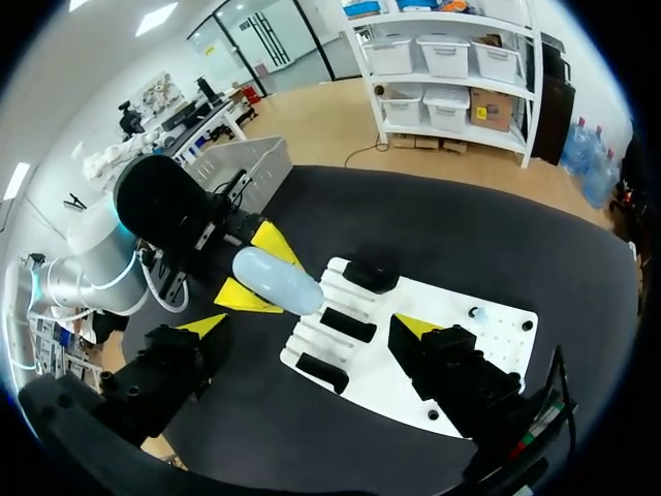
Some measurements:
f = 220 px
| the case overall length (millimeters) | 54 |
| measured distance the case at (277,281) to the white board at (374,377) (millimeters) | 177 |
